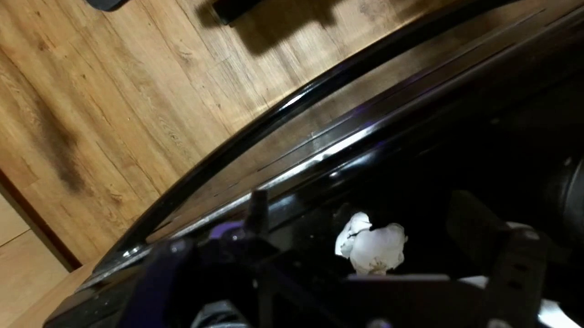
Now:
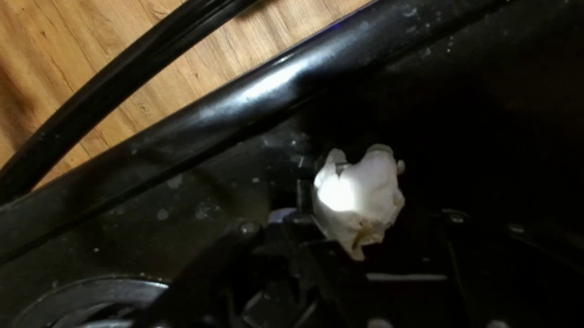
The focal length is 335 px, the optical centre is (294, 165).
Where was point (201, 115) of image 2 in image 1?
[282, 204]
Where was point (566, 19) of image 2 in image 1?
[487, 144]
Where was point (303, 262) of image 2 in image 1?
on the gripper
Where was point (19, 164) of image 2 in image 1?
[145, 222]
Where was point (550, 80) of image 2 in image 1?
[481, 175]
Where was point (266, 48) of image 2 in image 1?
[280, 79]
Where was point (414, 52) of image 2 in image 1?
[402, 164]
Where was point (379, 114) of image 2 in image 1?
[384, 197]
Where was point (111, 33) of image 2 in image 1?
[142, 73]
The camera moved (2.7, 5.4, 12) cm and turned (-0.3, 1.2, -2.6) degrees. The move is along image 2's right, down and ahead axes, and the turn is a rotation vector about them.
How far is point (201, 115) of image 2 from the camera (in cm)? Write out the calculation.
In image 1: (282, 204)
Lens distortion: small
Without the rotation = (282, 204) rotated by (0.3, -1.2, 2.6) degrees = (273, 202)
Shift in y = 202 - 115 = 87 px
Pixels from centre = 202 - 165 = 37 px
Depth = (focal length × move down - pixels from centre × move ahead) / shift = (335 × 5.4 - 37 × 12) / 87 = (1809 - 444) / 87 = 1365 / 87 = 15.7 cm
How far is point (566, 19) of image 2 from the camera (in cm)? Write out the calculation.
In image 1: (487, 144)
Lens distortion: small
Without the rotation = (487, 144) rotated by (0.3, -1.2, 2.6) degrees = (479, 151)
Shift in y = 151 - 19 = 132 px
Pixels from centre = 151 - 165 = -14 px
Depth = (focal length × move down - pixels from centre × move ahead) / shift = (335 × 5.4 - (-14) × 12) / 132 = (1809 - (-168)) / 132 = 1977 / 132 = 15.0 cm
